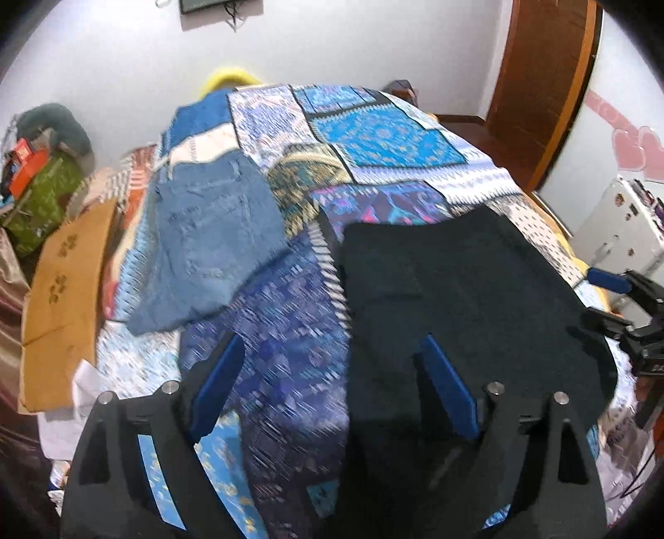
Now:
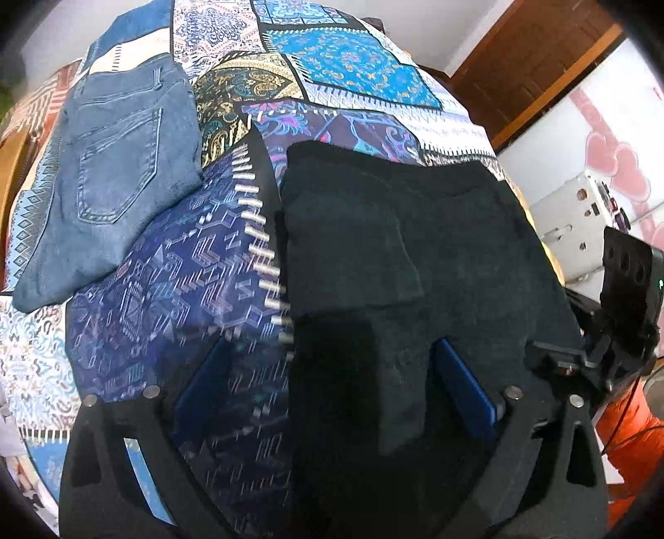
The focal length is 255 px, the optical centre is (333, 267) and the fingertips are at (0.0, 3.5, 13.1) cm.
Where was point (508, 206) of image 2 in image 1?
[509, 236]
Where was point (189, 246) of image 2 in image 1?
[288, 287]
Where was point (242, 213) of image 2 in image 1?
[321, 265]
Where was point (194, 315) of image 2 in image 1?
[293, 324]
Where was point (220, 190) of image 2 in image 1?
[304, 253]
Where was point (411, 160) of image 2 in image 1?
[439, 215]
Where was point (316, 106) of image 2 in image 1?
[363, 186]
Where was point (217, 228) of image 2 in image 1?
[306, 275]
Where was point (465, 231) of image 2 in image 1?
[470, 264]
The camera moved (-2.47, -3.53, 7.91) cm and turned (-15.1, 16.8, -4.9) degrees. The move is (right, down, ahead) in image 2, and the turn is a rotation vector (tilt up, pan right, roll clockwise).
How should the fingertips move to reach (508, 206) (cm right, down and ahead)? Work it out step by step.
In image 1: (509, 236)
Lens distortion: significant, but it mostly cancels in the depth
With the camera's turn undone = (509, 236) rotated by (15.1, -16.8, 4.9) degrees = (426, 185)
Disparity in x = 426 − 508 = -82 px
Pixels from centre = 426 − 333 = 93 px
Depth = (focal length × move right − pixels from centre × move ahead) / disparity = (255 × (-2.47) − 93 × 7.91) / (-82) = (-629.85 − 735.63) / (-82) = -1365.48 / (-82) = 16.7 cm
Right of the camera ≈ 14.1 cm
Down from the camera ≈ -5.0 cm
Offset = (right, down, depth) − fingertips = (14.1, -5.0, 16.7) − (0.0, 3.5, 13.1) = (14.1, -8.5, 3.6) cm
Between the fingers? no
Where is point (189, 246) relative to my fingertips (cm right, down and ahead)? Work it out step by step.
In image 1: (288, 287)
Lens distortion: too large to triangulate
Depth by eye ≈ 12.5 cm
Right of the camera ≈ -8.0 cm
Down from the camera ≈ -1.1 cm
Offset = (right, down, depth) − fingertips = (-8.0, -1.1, 12.5) − (0.0, 3.5, 13.1) = (-8.0, -4.6, -0.6) cm
Between the fingers? no
